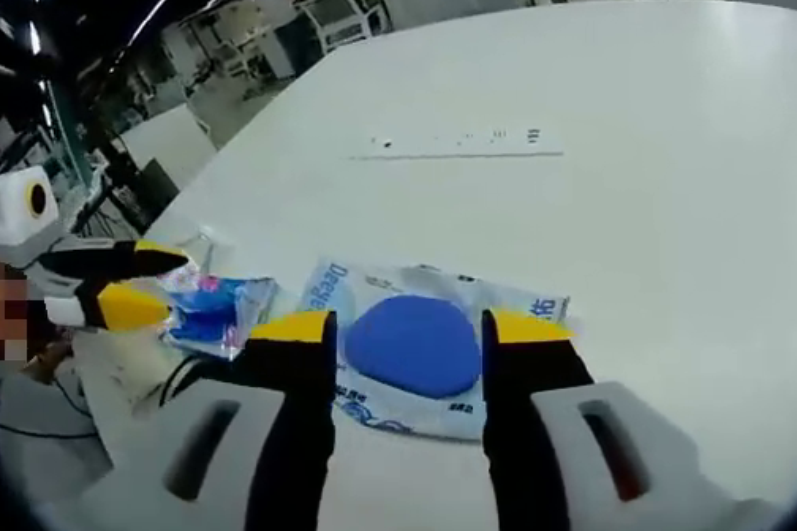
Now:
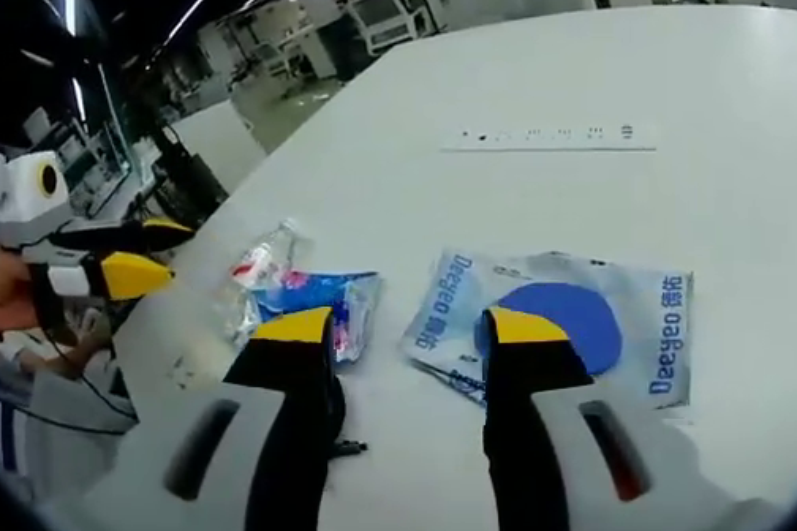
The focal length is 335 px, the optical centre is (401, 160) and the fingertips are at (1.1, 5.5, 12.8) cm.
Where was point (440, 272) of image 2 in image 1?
[313, 280]
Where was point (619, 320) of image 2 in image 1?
[481, 339]
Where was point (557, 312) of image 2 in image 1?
[421, 326]
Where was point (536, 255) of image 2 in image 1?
[409, 267]
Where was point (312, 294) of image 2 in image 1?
[219, 297]
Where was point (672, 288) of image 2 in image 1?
[543, 312]
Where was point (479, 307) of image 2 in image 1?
[350, 316]
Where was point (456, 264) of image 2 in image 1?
[331, 273]
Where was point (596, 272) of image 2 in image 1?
[464, 288]
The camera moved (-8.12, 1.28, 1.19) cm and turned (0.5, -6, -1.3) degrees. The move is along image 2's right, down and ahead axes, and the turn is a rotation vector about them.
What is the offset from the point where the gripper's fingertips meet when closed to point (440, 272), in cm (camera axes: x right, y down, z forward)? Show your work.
Same point in image 1: (313, 280)
Lens distortion: too large to triangulate
Depth by eye ≈ 26.5 cm
Right of the camera ≈ 3.2 cm
Down from the camera ≈ 9.3 cm
Offset = (right, down, depth) − fingertips = (3.2, 9.3, 26.5) − (1.1, 5.5, 12.8) = (2.1, 3.8, 13.7) cm
Between the fingers? no
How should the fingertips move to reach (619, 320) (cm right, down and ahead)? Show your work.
Same point in image 1: (481, 339)
Lens distortion: too large to triangulate
Depth by eye ≈ 17.8 cm
Right of the camera ≈ 15.2 cm
Down from the camera ≈ 11.2 cm
Offset = (right, down, depth) − fingertips = (15.2, 11.2, 17.8) − (1.1, 5.5, 12.8) = (14.1, 5.7, 5.0) cm
Between the fingers? no
